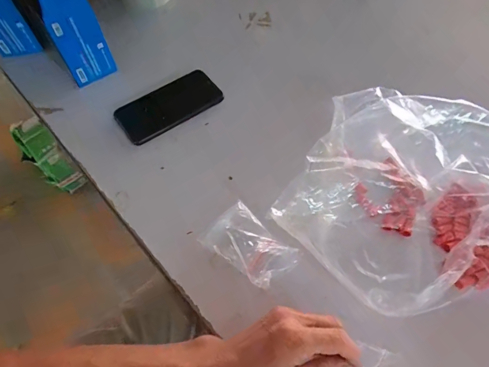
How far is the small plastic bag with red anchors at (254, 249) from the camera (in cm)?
41.3
